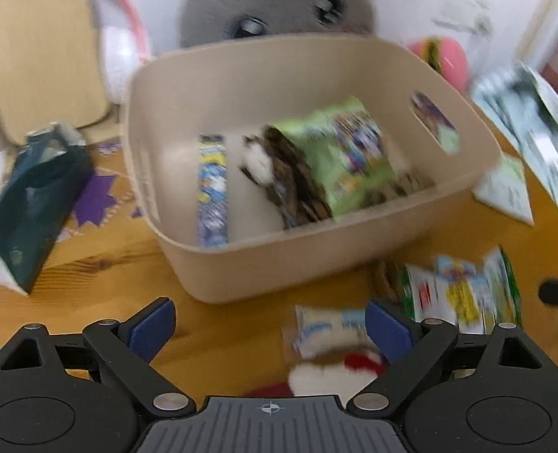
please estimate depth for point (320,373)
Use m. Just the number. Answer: 0.212
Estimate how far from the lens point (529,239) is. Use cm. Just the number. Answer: 36.0
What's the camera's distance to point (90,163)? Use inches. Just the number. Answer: 12.5
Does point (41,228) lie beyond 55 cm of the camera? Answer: No.
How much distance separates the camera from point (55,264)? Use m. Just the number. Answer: 0.272
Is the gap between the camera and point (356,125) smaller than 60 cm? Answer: Yes.
